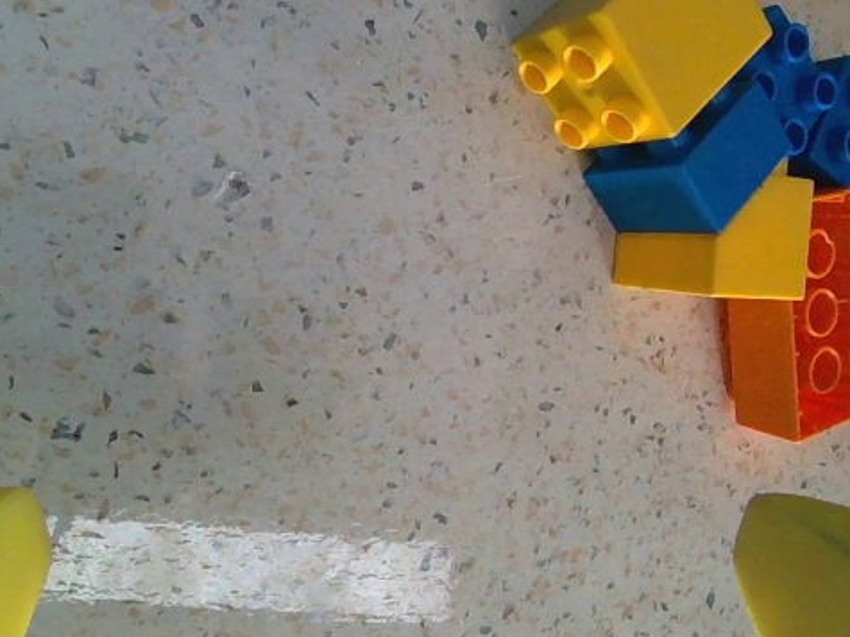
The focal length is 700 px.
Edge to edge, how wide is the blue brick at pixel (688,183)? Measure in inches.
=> 0.9 inches
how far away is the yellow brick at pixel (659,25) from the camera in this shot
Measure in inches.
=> 5.6 inches
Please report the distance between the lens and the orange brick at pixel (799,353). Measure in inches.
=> 7.3 inches
